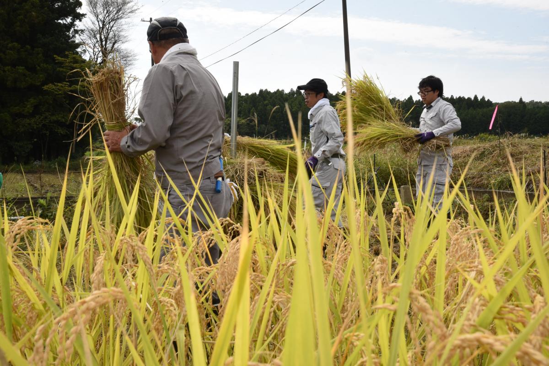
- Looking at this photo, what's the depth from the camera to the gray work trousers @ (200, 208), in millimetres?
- 3262 mm, roughly.
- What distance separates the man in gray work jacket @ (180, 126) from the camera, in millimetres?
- 3352 mm or so.
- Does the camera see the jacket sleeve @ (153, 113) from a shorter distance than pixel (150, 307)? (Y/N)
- N
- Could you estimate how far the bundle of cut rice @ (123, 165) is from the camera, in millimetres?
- It's about 3471 mm away.
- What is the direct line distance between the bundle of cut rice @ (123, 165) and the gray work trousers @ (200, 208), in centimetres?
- I get 48.6 cm.
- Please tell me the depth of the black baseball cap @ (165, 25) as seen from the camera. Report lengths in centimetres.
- Close to 346.0 cm.
